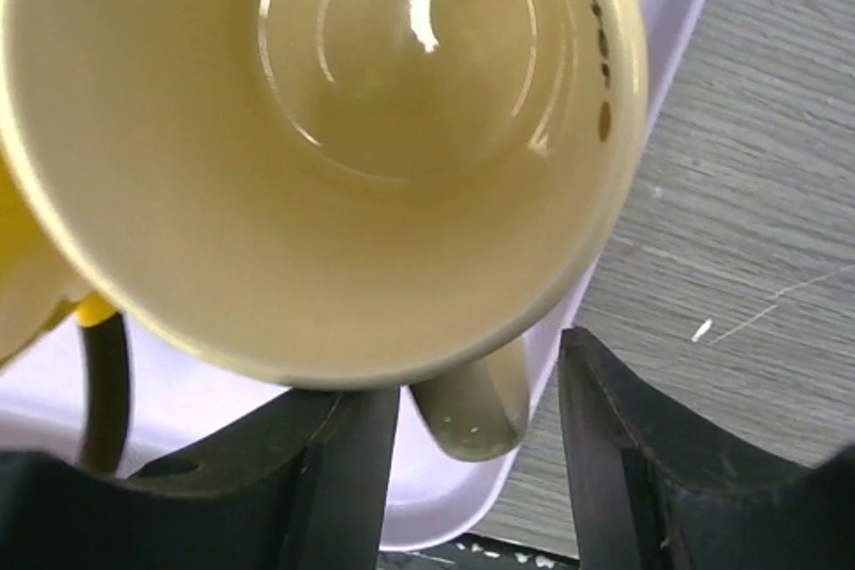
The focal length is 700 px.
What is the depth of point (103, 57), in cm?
9.8
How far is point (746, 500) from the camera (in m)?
0.044
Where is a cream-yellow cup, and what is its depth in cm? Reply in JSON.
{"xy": [314, 75], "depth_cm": 14.4}
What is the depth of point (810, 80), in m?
0.179
